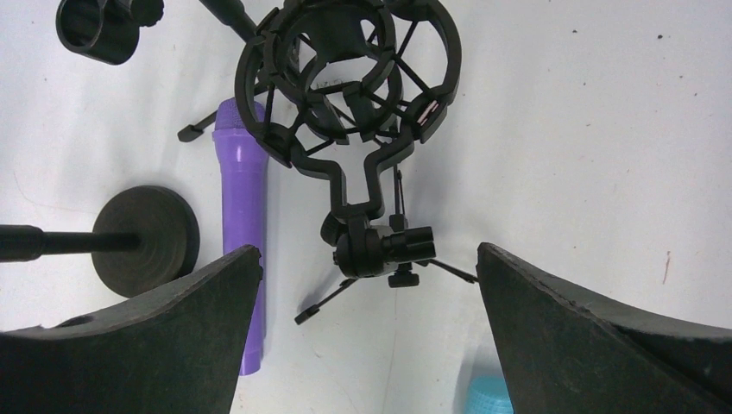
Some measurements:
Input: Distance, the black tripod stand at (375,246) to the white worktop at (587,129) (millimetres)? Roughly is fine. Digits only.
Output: 255
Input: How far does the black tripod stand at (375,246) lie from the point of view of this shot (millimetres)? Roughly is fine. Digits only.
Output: 133
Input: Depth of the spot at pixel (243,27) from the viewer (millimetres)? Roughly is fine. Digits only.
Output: 243
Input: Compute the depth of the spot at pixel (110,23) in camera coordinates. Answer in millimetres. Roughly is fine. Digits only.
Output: 168
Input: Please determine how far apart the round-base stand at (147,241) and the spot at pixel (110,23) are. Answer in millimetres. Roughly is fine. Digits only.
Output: 225
